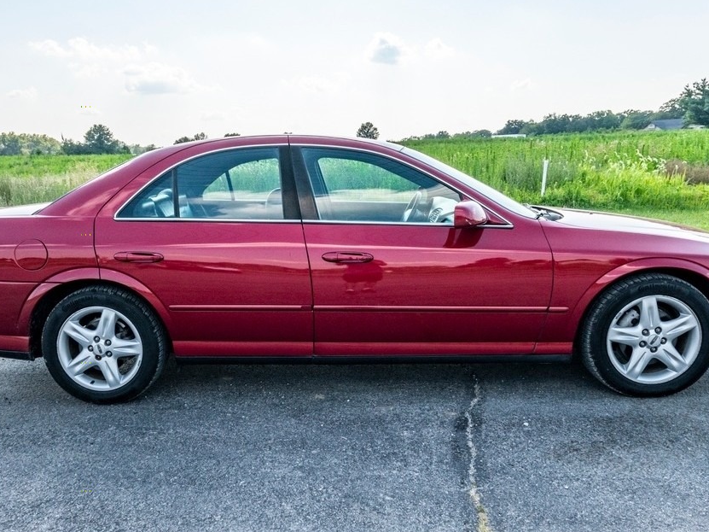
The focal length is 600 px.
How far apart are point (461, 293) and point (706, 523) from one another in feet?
4.93

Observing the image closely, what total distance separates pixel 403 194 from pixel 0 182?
38.7ft

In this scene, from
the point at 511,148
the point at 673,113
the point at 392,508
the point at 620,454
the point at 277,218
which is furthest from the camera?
the point at 673,113

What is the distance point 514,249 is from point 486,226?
198mm

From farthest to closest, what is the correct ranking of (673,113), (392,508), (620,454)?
(673,113) → (620,454) → (392,508)

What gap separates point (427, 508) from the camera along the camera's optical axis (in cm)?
238

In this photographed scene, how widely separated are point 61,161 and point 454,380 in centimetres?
2755

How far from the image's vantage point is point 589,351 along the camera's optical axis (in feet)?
11.2

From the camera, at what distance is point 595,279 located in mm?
3333

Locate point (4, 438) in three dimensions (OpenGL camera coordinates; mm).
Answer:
(-1783, -878, -3034)

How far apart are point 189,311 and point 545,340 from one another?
2012 mm

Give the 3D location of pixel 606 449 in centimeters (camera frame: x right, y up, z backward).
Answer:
(119, -87, -286)

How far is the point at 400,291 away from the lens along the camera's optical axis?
328 cm

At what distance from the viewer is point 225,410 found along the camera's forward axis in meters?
3.33

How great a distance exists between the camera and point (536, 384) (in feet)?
12.0

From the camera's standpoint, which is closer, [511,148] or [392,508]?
[392,508]

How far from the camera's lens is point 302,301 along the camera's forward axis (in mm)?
3285

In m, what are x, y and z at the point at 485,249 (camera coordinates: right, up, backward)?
(0.72, 0.09, -3.29)

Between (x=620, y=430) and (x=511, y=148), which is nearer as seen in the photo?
(x=620, y=430)

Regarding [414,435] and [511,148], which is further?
[511,148]

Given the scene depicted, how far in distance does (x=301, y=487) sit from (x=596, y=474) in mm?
1286

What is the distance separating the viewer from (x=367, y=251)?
3.25 m

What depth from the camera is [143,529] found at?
226cm
